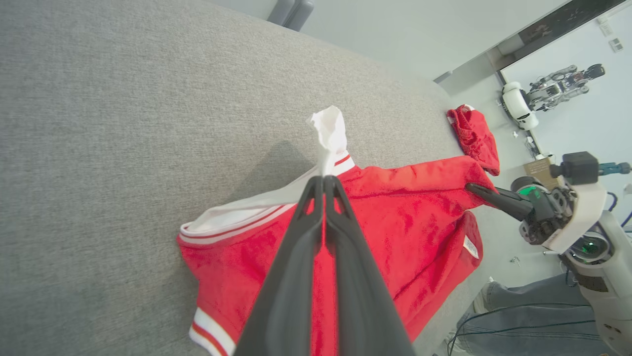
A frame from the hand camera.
| shallower of point (426, 136) and point (398, 223) | point (398, 223) |
| point (563, 330) distance from viewpoint (centimetres) | 58.9 |
| est. distance point (563, 330) to point (426, 136) (centimetres) | 68.8 |
| point (430, 252)-to-point (511, 59) depth gap (centimetres) | 266.3 |
| point (568, 95) depth (centimetres) | 245.1 |
